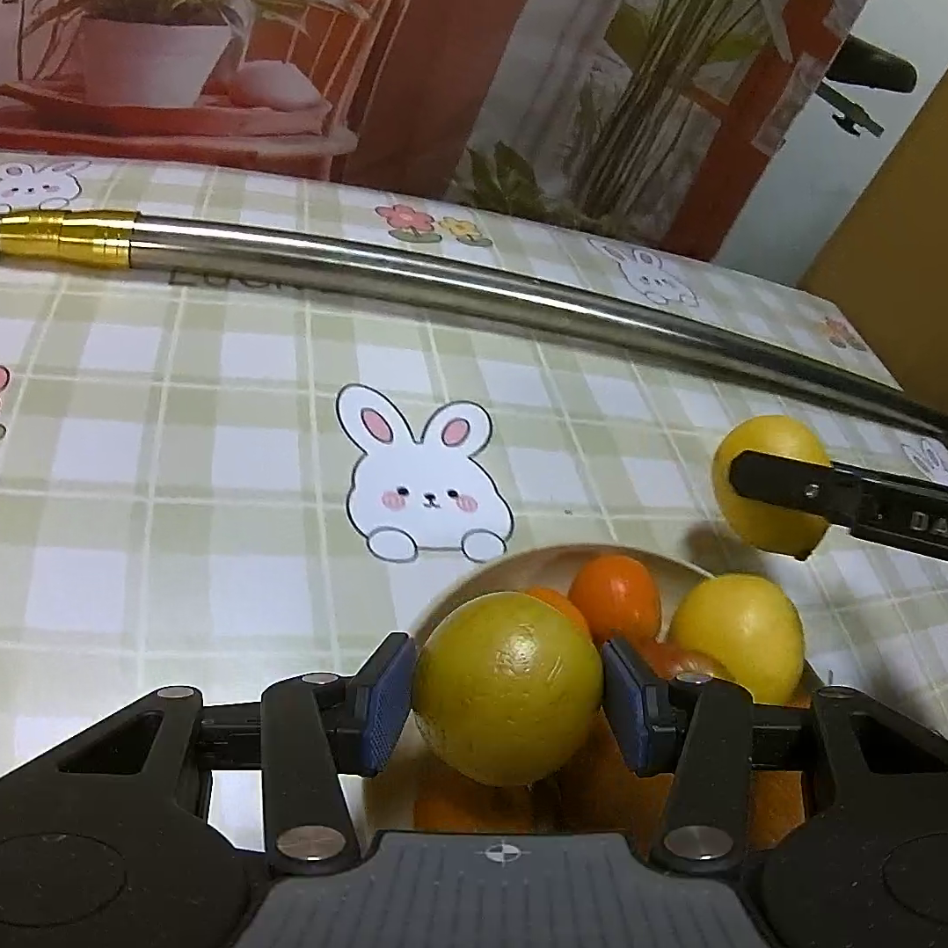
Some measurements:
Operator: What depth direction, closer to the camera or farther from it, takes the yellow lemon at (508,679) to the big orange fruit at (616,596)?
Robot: Farther.
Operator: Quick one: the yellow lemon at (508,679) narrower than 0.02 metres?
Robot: No.
